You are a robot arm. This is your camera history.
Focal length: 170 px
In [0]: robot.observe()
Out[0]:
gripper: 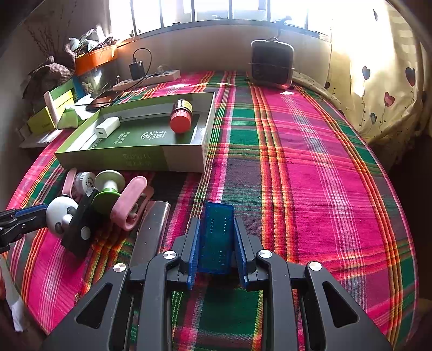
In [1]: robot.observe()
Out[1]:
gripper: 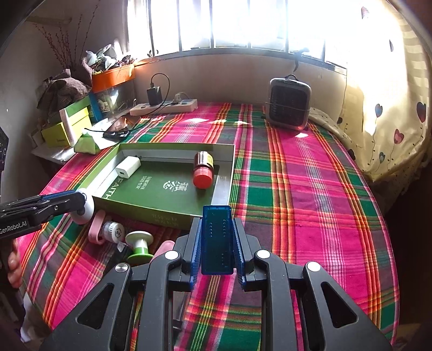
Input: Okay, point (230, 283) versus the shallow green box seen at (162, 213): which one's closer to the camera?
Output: point (230, 283)
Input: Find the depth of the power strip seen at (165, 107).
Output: 51.3 cm
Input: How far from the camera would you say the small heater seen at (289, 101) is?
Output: 35.4 cm
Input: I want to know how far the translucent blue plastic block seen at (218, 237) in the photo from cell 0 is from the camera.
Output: 11.1 cm
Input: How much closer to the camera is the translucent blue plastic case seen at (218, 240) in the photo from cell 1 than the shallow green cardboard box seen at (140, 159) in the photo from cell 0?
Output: 5.1 cm
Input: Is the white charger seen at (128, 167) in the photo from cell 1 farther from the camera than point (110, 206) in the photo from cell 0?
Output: yes
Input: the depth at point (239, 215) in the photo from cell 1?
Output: 21.3 cm
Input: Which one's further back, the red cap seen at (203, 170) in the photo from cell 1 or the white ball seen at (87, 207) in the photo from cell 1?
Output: the red cap
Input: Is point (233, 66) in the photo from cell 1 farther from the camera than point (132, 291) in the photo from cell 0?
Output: yes
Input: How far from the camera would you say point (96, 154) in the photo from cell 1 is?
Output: 35.6 cm
